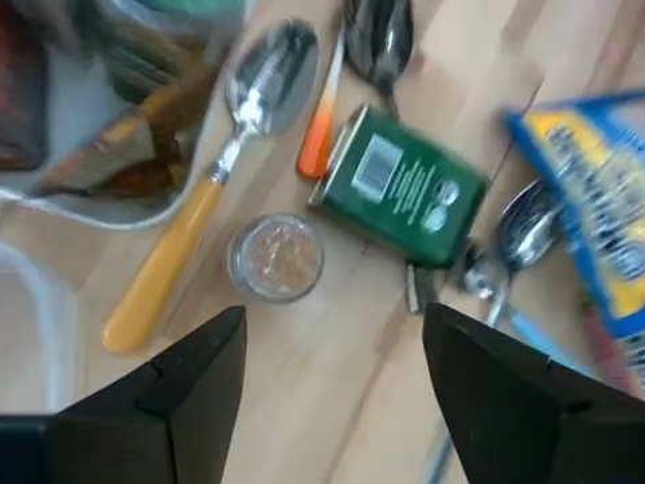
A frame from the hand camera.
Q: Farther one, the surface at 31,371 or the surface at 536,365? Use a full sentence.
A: In terms of distance to the camera, between the surface at 31,371 and the surface at 536,365 the larger belongs to the surface at 31,371.
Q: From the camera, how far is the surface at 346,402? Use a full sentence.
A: In this image, the depth of the surface at 346,402 is roughly 10 in.
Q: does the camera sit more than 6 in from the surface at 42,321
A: yes
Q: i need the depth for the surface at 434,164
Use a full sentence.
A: The estimated depth of the surface at 434,164 from the camera is 9 in.
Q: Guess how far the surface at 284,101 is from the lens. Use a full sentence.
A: From the lens, the surface at 284,101 is about 9 in away.
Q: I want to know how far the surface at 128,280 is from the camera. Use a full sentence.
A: In camera coordinates, the surface at 128,280 has a depth of 8 in.
